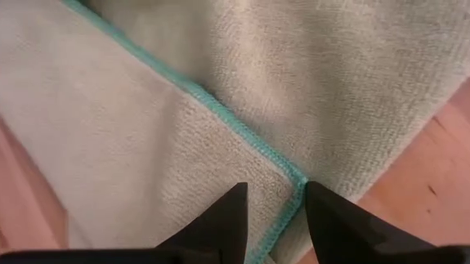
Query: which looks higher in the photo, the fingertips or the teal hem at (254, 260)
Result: In the photo, the fingertips appear higher than the teal hem at (254, 260).
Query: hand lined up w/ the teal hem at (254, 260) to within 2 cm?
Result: No
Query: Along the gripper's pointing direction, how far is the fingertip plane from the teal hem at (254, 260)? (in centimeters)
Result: Around 0.6 cm to go.
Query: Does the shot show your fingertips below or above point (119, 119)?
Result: The fingertips appear below point (119, 119) in the shot.
